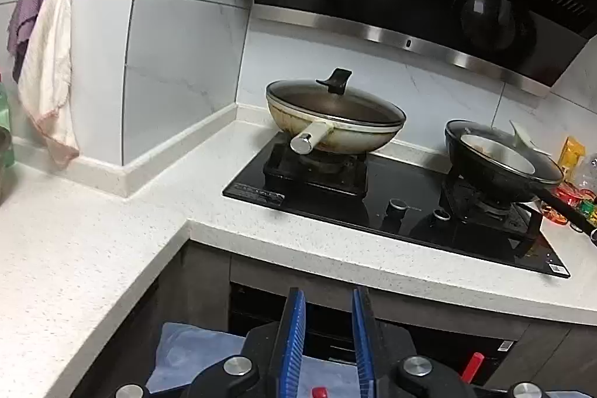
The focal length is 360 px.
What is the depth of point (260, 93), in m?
1.062
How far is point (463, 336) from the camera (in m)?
0.636
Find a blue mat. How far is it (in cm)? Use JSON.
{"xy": [193, 350], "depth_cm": 40.9}
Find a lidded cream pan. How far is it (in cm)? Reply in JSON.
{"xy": [332, 116], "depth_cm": 66.8}
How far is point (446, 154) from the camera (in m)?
1.054
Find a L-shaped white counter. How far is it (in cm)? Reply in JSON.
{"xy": [52, 268], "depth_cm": 38.0}
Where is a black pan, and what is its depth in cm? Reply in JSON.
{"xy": [496, 169], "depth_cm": 69.9}
